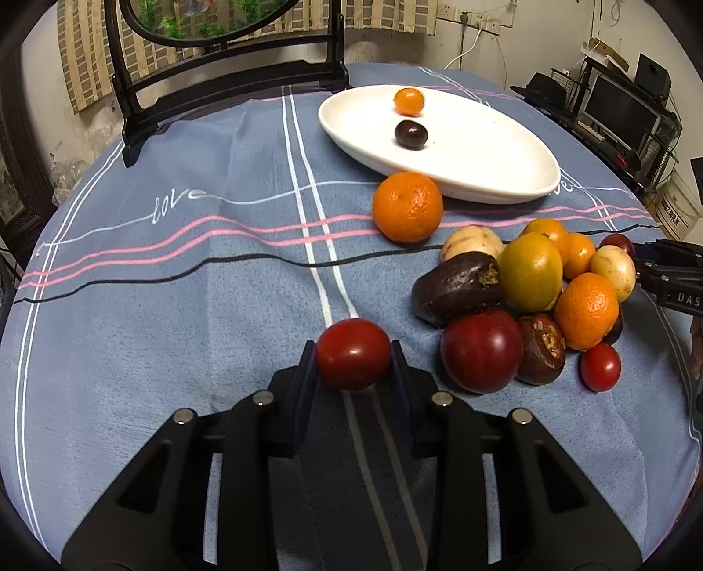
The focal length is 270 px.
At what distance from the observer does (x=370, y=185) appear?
0.656 feet

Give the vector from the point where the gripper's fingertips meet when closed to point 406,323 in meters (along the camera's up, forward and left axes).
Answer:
(0.011, 0.008, -0.029)

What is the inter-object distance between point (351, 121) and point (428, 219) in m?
0.175

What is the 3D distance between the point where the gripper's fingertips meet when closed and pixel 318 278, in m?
0.044

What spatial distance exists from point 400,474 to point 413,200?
14.2 cm

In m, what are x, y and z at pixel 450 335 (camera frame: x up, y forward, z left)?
(-0.025, 0.111, -0.043)

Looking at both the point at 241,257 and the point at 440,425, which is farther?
the point at 241,257

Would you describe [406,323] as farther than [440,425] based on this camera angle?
Yes

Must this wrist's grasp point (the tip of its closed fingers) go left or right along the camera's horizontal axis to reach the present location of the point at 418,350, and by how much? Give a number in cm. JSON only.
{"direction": "right", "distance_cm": 3.4}

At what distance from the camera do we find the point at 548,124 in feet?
1.095

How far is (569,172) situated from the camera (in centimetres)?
23.9

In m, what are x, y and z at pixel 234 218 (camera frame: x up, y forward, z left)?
(0.043, 0.174, 0.082)

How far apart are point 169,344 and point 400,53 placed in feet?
3.895

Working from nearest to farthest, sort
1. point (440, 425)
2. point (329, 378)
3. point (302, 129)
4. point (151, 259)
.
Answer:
1. point (440, 425)
2. point (329, 378)
3. point (151, 259)
4. point (302, 129)

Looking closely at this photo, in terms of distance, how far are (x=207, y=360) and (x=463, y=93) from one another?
510 mm

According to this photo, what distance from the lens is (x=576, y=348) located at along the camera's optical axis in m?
0.111

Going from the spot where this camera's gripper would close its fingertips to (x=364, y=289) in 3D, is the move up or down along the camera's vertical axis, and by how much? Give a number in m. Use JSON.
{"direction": "up", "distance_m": 0.029}

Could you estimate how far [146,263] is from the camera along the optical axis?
0.511 feet

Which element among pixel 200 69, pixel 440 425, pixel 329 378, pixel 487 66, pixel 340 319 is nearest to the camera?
pixel 440 425

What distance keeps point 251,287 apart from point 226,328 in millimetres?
27

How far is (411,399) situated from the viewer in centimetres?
8.0

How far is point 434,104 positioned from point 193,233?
13.07 inches

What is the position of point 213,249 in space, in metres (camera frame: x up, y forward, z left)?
(0.018, 0.149, 0.084)

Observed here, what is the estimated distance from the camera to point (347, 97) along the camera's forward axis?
264mm

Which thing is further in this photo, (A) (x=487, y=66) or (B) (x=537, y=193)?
(A) (x=487, y=66)

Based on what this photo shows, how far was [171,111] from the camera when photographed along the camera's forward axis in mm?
295

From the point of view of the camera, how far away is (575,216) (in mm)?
189
